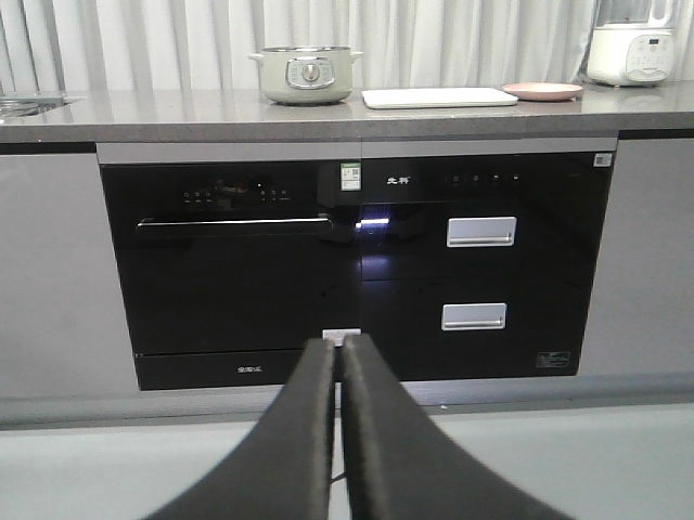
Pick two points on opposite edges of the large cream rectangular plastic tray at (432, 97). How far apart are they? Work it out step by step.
True size ~ 37.8 cm
Opposite edges: (365, 99), (513, 95)
Apparent size = sqrt((513 - 365)**2 + (99 - 95)**2) = 148 px
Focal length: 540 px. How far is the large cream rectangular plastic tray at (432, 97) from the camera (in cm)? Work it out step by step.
Distance from the camera = focal length * true size / apparent size = 540 * 37.8 / 148 = 137.9 cm
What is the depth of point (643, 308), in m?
1.43
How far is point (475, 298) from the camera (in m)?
1.37
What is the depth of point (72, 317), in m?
1.34
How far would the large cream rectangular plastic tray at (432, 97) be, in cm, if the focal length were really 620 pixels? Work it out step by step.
Distance from the camera = focal length * true size / apparent size = 620 * 37.8 / 148 = 158.4 cm
